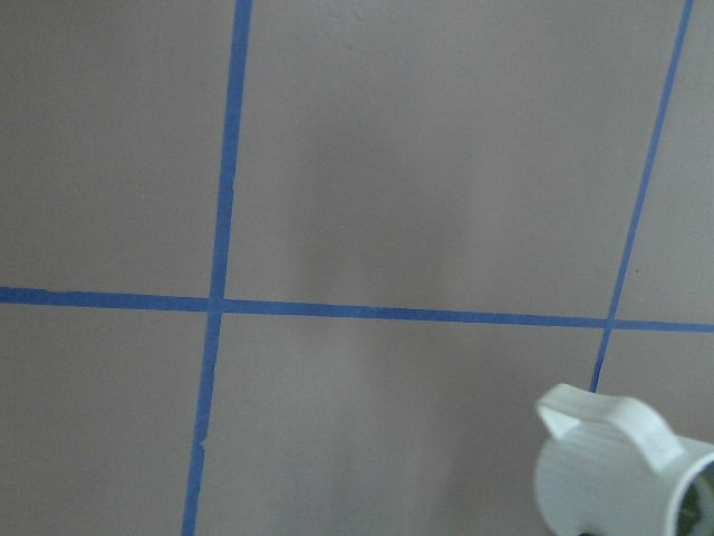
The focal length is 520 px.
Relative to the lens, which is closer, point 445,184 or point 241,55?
point 241,55

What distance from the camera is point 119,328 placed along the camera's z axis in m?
0.336

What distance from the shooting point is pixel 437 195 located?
0.411 meters

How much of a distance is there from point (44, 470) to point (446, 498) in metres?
0.334

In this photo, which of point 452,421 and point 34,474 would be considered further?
point 452,421

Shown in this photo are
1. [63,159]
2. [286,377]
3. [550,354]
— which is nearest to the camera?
[63,159]

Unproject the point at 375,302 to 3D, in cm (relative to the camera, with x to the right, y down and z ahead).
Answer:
(1.4, 2.4, 40.9)

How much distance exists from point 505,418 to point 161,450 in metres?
0.308

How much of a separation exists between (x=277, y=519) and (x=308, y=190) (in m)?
0.262

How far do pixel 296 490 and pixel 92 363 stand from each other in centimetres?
18.8

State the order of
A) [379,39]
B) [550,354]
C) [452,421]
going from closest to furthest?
[379,39], [452,421], [550,354]

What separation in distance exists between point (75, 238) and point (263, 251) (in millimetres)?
116

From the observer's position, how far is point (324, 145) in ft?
1.196

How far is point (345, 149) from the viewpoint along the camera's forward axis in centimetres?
37.1

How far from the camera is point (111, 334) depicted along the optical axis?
33.4cm

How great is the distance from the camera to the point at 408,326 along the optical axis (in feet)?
1.400

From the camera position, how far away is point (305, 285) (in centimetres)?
38.2

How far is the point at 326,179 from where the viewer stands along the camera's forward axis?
1.216 ft

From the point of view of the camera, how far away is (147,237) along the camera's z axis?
331mm

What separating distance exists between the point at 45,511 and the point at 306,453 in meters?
0.181

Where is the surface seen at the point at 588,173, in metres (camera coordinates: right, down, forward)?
(0.209, -0.088, 0.470)

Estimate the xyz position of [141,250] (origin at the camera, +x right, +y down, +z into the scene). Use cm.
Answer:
(-13.8, -1.3, 33.1)

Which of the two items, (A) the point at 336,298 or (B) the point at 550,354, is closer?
(A) the point at 336,298
